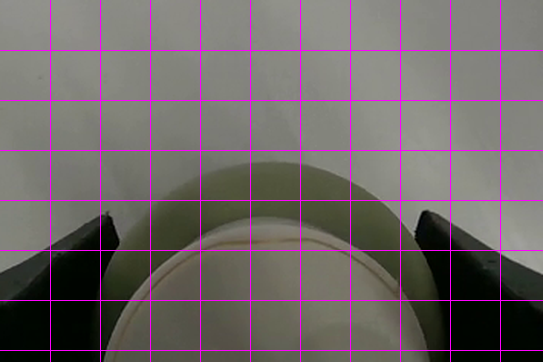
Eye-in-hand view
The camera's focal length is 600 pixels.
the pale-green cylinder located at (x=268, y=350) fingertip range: 6 centimeters
